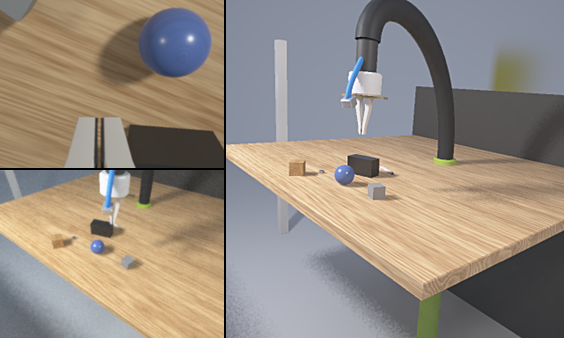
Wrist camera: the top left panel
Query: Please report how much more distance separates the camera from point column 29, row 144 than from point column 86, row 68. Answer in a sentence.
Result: The depth of point column 29, row 144 exceeds that of point column 86, row 68 by 4.7 centimetres.
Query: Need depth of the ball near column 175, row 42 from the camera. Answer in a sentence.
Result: Seen from the camera, the ball near column 175, row 42 lies at a depth of 17.8 centimetres.
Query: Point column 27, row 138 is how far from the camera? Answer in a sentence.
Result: Along the camera's viewing axis, point column 27, row 138 is 28.7 centimetres out.
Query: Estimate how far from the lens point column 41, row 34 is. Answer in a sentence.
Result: The range from the camera to point column 41, row 34 is 22.6 centimetres.
